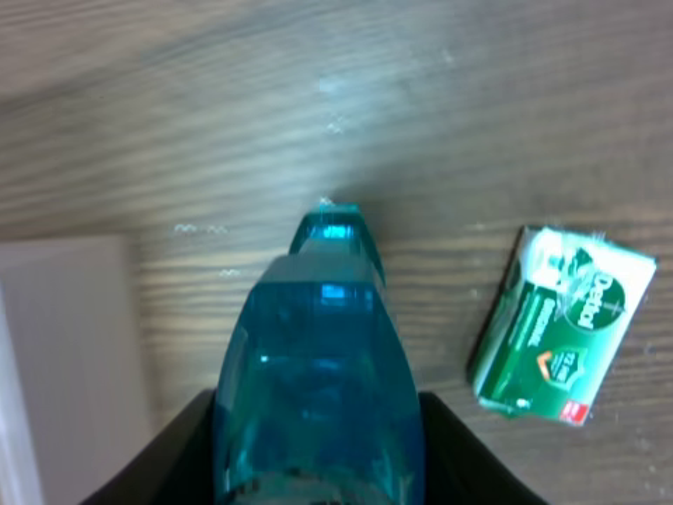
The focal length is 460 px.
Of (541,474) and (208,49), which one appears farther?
(541,474)

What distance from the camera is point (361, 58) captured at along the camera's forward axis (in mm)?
221

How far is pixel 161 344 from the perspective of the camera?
25.4 cm

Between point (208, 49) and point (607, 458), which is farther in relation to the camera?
point (607, 458)

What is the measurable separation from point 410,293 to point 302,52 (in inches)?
5.26

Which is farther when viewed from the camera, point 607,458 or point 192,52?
point 607,458

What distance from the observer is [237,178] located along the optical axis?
0.768 ft

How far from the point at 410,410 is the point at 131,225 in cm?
20.8

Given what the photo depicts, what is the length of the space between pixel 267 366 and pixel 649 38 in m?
0.240

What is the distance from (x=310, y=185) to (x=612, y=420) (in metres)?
0.205

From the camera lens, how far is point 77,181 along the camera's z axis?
0.238 m

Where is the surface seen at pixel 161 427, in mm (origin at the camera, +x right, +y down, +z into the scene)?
(-103, 103, 262)

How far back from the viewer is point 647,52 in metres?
0.216

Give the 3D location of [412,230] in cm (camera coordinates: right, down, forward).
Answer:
(3.9, -1.1, 23.6)

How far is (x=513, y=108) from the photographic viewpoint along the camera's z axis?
0.223 m

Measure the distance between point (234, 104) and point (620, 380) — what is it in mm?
248

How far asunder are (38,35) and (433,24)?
0.199 metres

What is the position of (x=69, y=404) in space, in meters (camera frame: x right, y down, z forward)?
(-0.109, 0.062, 0.180)

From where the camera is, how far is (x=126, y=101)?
0.229 metres

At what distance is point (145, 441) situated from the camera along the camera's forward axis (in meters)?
0.241

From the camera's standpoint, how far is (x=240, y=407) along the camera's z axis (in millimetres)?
74
